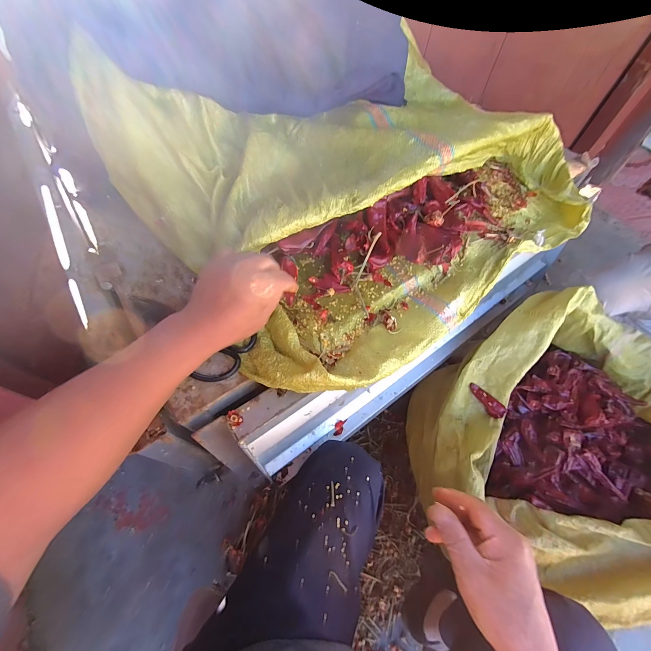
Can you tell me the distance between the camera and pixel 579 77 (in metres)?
1.165

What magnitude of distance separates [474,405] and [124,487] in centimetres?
95.9

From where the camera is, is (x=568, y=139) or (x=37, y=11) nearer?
(x=37, y=11)

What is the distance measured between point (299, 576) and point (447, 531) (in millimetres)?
219

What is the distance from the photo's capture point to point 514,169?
0.622 metres

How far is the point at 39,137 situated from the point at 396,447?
1315 millimetres

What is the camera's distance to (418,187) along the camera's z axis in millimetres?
502

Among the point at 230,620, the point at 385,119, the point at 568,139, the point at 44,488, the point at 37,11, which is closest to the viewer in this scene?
the point at 44,488

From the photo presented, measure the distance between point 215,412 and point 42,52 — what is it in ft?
3.098

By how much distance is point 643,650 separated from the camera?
72.1cm

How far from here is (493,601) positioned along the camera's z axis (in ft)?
0.834

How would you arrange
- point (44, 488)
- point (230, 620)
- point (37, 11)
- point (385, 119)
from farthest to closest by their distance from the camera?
point (37, 11) → point (385, 119) → point (230, 620) → point (44, 488)

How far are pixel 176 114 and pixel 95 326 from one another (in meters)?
0.351

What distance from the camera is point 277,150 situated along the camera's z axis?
0.529 metres

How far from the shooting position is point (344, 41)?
603 mm

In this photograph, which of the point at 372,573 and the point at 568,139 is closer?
the point at 372,573

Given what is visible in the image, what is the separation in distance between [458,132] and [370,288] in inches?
13.25

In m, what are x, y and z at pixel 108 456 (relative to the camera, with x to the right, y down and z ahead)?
(-0.185, 0.111, 0.253)

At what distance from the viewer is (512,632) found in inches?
9.50

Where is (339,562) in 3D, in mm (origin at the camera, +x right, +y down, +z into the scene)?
(20, 327, 407)

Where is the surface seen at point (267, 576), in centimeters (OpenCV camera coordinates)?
(-7.7, 33.2, 39.1)

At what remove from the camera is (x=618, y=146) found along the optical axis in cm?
133.0

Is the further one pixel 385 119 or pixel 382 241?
pixel 385 119
